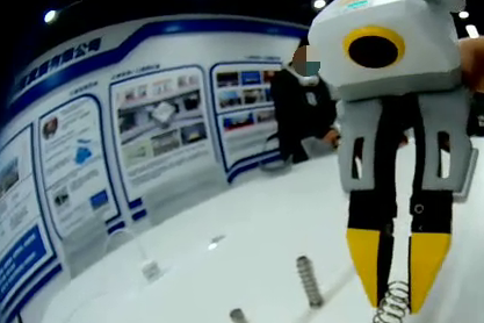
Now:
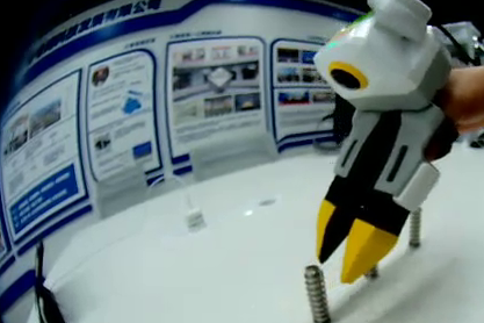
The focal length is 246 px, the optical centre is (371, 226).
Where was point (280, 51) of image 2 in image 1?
[219, 76]
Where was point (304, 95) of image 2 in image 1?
[248, 117]
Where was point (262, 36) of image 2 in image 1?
[200, 63]
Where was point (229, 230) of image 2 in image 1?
[184, 275]
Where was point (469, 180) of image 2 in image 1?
hidden
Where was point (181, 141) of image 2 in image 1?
[135, 184]
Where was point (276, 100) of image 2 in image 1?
[222, 127]
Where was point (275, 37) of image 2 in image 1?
[213, 63]
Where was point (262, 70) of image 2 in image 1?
[204, 98]
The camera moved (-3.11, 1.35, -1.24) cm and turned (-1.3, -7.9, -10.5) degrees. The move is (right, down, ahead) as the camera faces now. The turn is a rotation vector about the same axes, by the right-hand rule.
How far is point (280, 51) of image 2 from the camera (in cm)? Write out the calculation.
Same point in image 1: (219, 76)
Lens distortion: too large to triangulate
Depth ≈ 180.5 cm
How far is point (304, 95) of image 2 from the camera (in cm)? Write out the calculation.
Same point in image 1: (248, 117)
Lens distortion: too large to triangulate
Depth ≈ 218.8 cm
